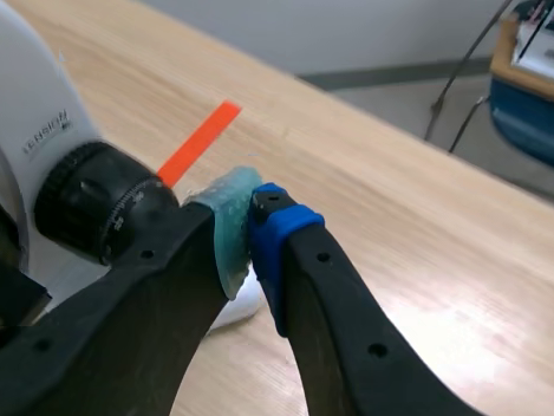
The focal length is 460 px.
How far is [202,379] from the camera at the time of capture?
12.46 inches

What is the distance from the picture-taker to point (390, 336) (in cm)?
7.1

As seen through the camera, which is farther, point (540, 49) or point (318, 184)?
point (540, 49)

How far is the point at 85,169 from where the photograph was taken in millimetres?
219

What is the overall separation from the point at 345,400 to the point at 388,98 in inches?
57.83

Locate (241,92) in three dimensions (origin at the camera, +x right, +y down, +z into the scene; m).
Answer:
(-0.034, -0.112, 0.447)

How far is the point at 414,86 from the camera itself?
147.7 cm

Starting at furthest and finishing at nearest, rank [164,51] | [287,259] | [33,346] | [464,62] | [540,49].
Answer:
1. [464,62]
2. [540,49]
3. [164,51]
4. [287,259]
5. [33,346]

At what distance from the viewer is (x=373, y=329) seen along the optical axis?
0.072 m

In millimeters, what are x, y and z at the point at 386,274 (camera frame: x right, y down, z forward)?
(87, 52, 364)

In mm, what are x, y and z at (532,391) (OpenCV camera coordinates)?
(183, 132, 327)

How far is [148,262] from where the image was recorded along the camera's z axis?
3.47 inches

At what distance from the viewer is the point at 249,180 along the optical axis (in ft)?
0.418

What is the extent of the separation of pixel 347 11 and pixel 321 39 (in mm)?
104

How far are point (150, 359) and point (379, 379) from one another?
0.045m

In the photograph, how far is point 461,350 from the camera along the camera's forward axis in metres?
0.339

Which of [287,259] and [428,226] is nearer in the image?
[287,259]

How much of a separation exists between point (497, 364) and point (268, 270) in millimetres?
295

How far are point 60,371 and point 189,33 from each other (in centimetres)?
46.9

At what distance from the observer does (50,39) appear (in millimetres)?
458

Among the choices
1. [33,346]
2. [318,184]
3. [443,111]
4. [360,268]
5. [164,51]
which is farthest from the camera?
[443,111]

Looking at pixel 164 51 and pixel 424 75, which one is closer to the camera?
pixel 164 51

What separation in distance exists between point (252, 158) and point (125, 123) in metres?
0.118
